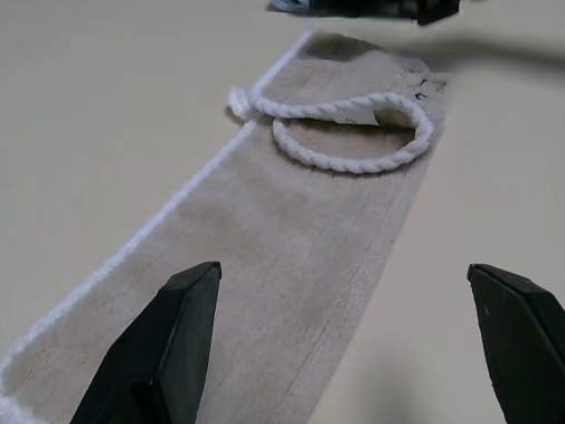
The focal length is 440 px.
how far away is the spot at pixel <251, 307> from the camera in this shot It's roughly 19 centimeters from the lens.
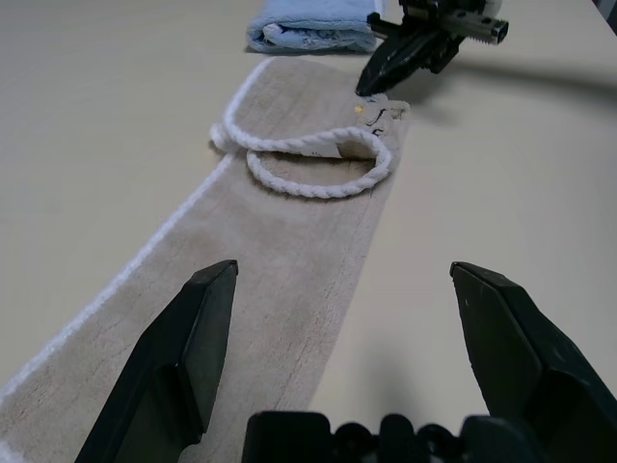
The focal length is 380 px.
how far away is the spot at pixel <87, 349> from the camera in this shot It's roughly 17 centimeters from the lens.
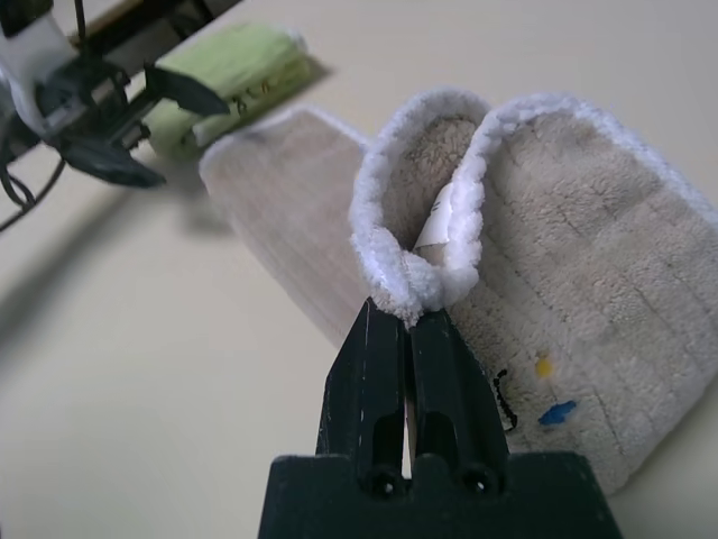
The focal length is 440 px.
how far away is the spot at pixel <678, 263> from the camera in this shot It's roughly 14 centimeters from the lens.
